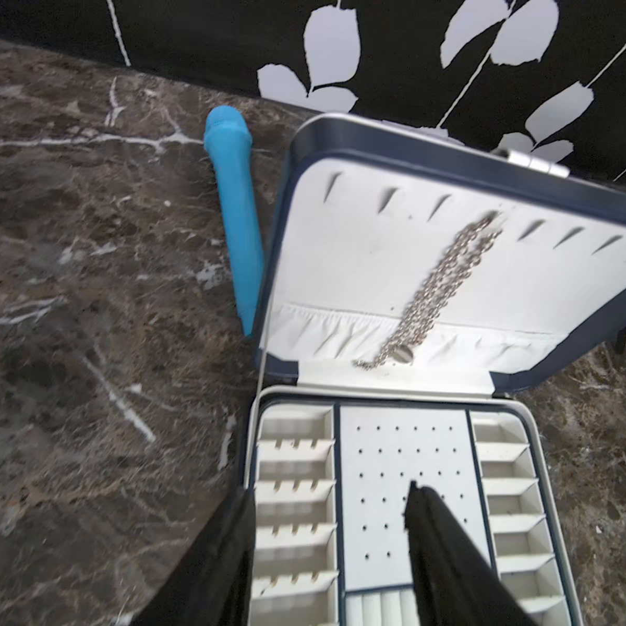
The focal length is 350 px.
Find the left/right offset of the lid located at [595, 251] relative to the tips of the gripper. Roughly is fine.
right: 152 millimeters
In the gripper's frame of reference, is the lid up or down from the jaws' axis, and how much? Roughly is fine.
up: 22 millimeters
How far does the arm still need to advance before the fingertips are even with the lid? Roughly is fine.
130 millimeters
